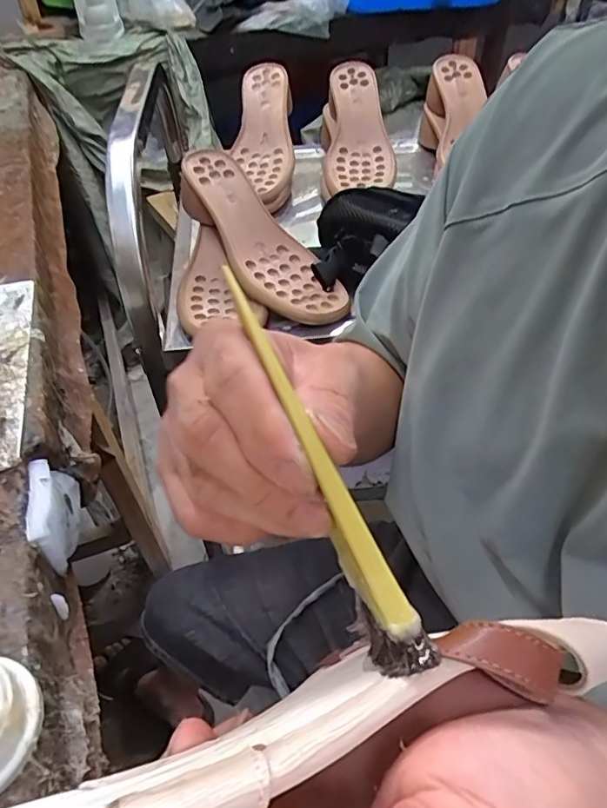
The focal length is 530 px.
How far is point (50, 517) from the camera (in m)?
0.468
